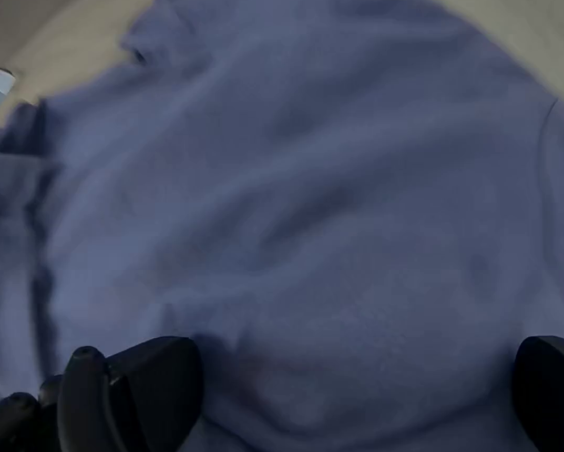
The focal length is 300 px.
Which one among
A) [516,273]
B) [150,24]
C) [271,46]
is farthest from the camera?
[150,24]

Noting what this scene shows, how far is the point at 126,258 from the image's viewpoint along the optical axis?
0.452 ft

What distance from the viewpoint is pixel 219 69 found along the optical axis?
0.14 metres

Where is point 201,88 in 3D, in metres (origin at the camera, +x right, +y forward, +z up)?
(-0.042, 0.135, 0.065)

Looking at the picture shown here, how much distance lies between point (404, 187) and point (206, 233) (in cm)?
9.6

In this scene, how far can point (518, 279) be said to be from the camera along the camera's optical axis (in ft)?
0.37

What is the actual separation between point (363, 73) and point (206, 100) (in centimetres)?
9.2

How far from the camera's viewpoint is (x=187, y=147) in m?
0.15

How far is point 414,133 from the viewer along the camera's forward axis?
14.1 cm

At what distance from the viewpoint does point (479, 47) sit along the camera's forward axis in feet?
0.46

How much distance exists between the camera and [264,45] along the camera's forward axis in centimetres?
14.5

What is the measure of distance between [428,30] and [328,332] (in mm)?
186

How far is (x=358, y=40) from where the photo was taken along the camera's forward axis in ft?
0.54

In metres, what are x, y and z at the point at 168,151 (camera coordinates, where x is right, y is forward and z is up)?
(-0.063, 0.155, 0.039)

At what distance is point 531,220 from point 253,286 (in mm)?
148

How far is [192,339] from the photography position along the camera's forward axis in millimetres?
123

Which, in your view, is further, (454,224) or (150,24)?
(150,24)

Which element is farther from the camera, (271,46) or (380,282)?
(271,46)

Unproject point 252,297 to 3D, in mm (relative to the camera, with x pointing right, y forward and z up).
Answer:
(-13, 125, -30)

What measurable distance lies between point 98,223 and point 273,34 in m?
0.14

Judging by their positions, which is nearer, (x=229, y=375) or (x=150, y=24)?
(x=229, y=375)

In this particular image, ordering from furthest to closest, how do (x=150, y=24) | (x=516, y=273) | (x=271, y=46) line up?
(x=150, y=24) > (x=271, y=46) > (x=516, y=273)

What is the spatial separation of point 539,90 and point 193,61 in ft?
0.70
